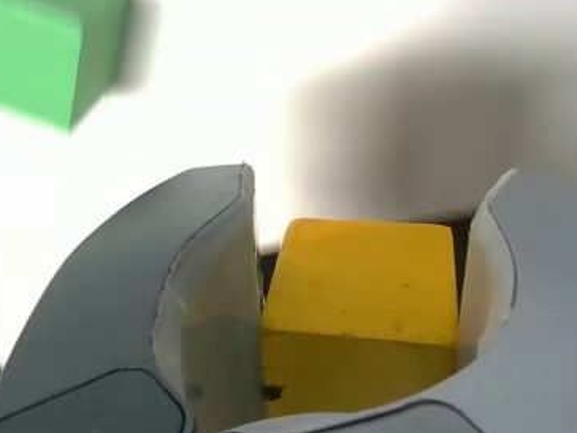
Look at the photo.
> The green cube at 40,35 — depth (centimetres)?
18 centimetres.
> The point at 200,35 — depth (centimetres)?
21 centimetres.
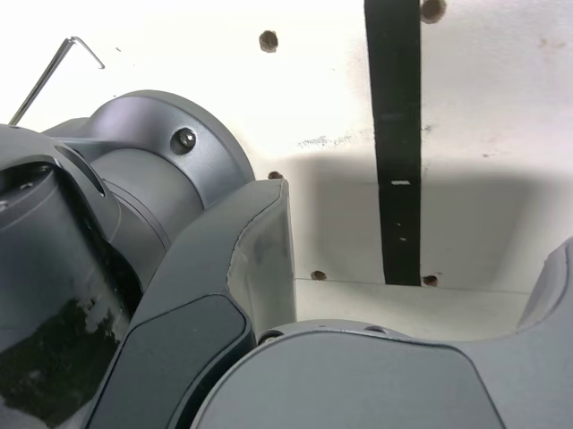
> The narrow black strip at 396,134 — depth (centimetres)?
15 centimetres.
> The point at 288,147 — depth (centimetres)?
17 centimetres.
